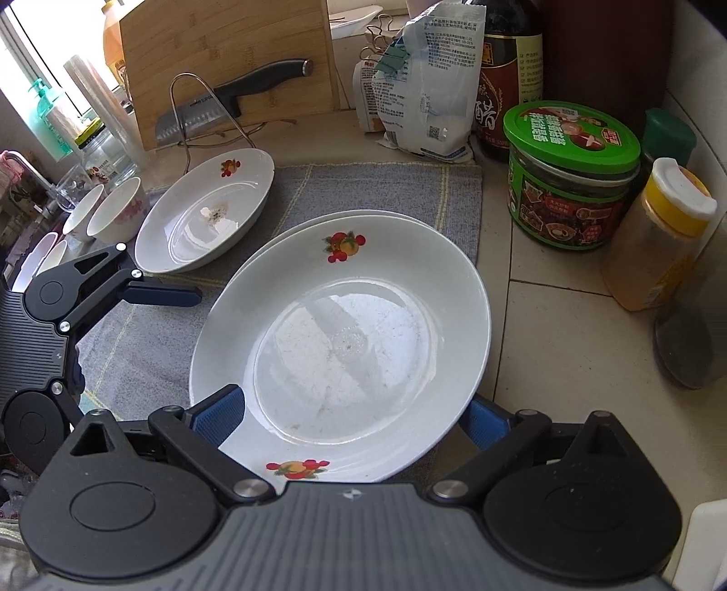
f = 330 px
> Please tell me the depth of the spot at pixel 508,565 as seen from the camera.
3.6cm
> Q: distance between the spot at pixel 367,49 and the spot at pixel 232,170?
21.2cm
> Is the distance from the camera to the spot at pixel 232,170 smaller than the distance from the camera to the spot at pixel 183,369? (Y/N)
N
> what depth is the spot at pixel 350,232 at
20.7cm
